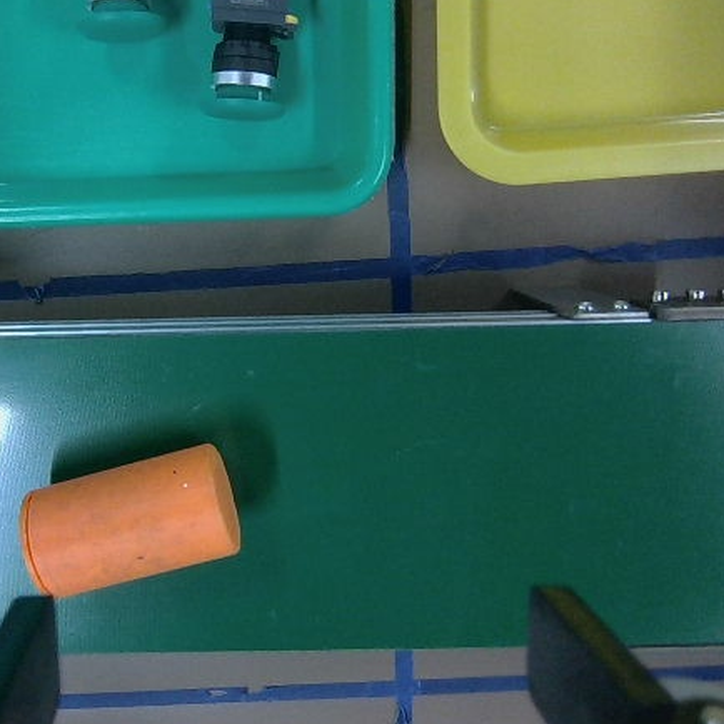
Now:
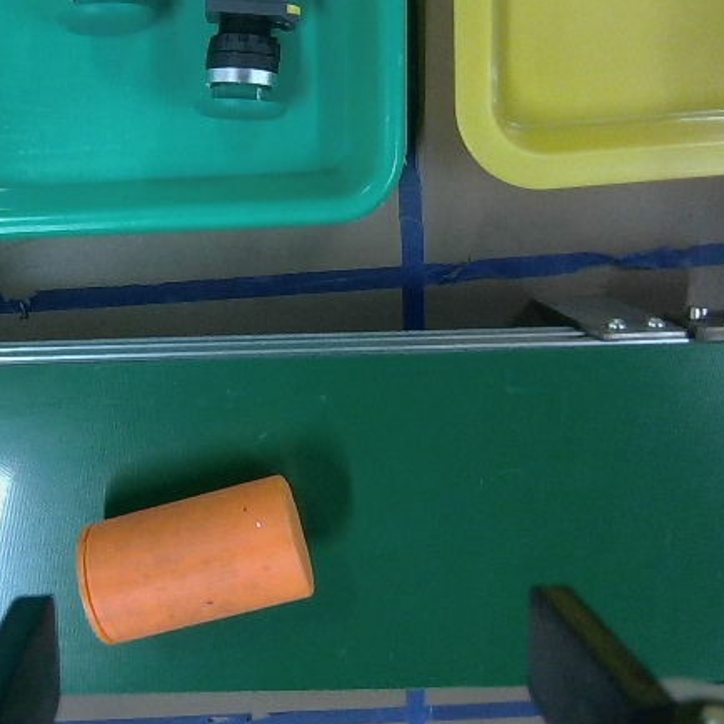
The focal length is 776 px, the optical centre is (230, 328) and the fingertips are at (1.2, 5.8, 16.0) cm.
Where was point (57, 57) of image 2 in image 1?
[75, 61]
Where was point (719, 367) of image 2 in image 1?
[673, 344]
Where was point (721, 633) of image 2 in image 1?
[679, 599]
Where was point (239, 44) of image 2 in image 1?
[241, 49]
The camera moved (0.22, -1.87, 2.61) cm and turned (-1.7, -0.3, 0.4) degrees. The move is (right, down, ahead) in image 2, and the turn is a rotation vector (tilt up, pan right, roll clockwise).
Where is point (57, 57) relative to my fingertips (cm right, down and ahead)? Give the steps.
Match in image 1: (75, 61)
Lens distortion: small
With the camera's turn undone = (75, 61) rotated by (1.7, 0.3, -0.4) degrees = (76, 36)
Disparity in y = 36 - 57 = -21 px
Pixels from centre = 36 - 328 = -292 px
Depth = (focal length · move down - pixels from centre · move ahead) / disparity = (776 · (-1.87) - (-292) · 2.61) / (-21) = (-1451.12 - (-762.12)) / (-21) = -689 / (-21) = 32.8 cm
Right of the camera = (x - centre x) · depth / focal length = (57 - 230) · 32.8 / 776 = -7.3 cm
Down from the camera = (y - centre y) · depth / focal length = (57 - 328) · 32.8 / 776 = -11.5 cm
From the fingertips = (right, down, depth) - fingertips = (-7.3, -11.5, 32.8) - (1.2, 5.8, 16.0) = (-8.5, -17.3, 16.8) cm
Between the fingers? no
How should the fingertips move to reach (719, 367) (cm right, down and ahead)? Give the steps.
Match in image 1: (673, 344)
Lens distortion: small
With the camera's turn undone = (673, 344) rotated by (1.7, 0.3, -0.4) degrees = (678, 318)
Disparity in y = 318 - 367 = -49 px
Pixels from centre = 318 - 328 = -10 px
Depth = (focal length · move down - pixels from centre · move ahead) / disparity = (776 · (-1.87) - (-10) · 2.61) / (-49) = (-1451.12 - (-26.1)) / (-49) = -1425.02 / (-49) = 29.1 cm
Right of the camera = (x - centre x) · depth / focal length = (719 - 230) · 29.1 / 776 = 18.3 cm
Down from the camera = (y - centre y) · depth / focal length = (367 - 328) · 29.1 / 776 = 1.5 cm
From the fingertips = (right, down, depth) - fingertips = (18.3, 1.5, 29.1) - (1.2, 5.8, 16.0) = (17.1, -4.3, 13.1) cm
Between the fingers? no
